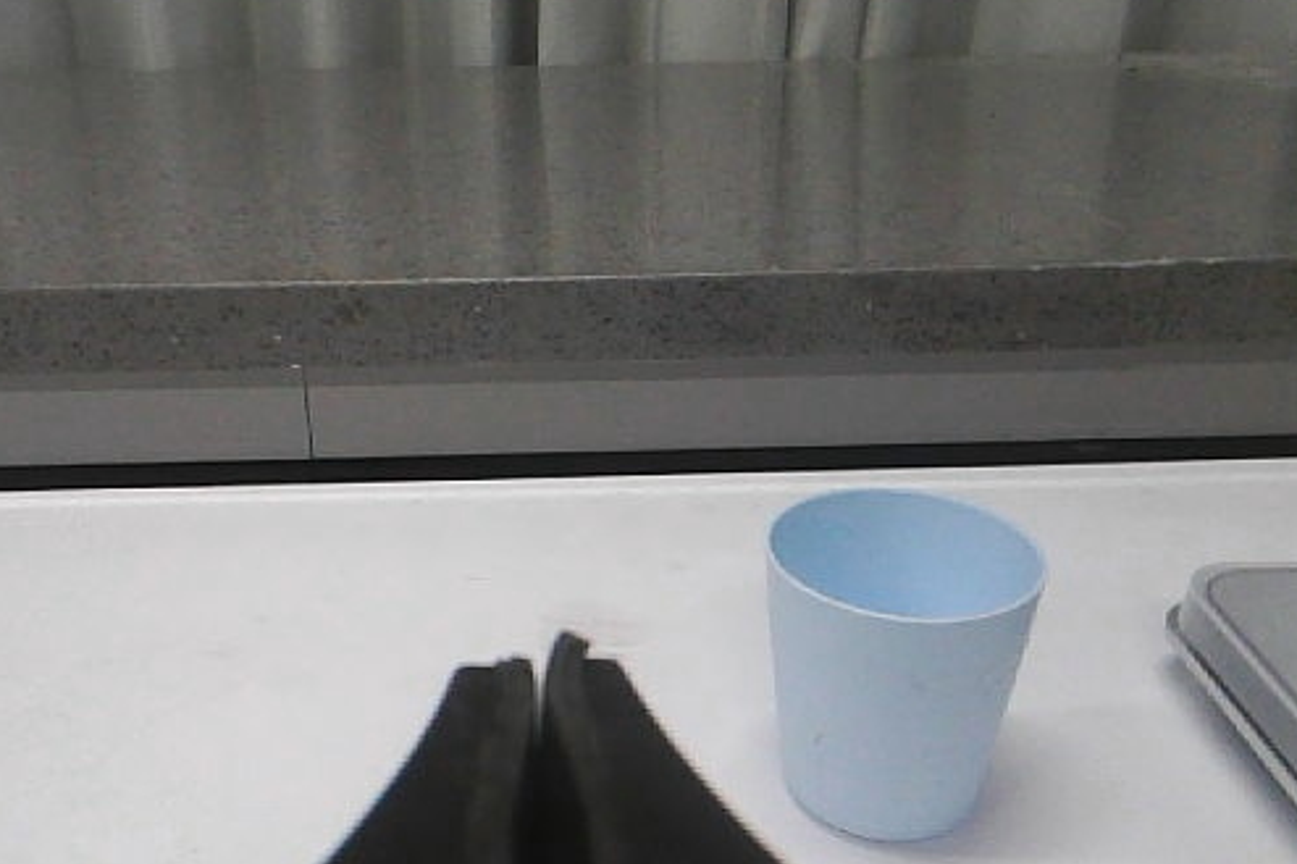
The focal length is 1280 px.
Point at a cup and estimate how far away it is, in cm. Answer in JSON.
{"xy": [901, 660], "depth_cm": 33.5}
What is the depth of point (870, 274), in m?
0.547
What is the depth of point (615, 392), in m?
0.581
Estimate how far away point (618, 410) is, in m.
0.585
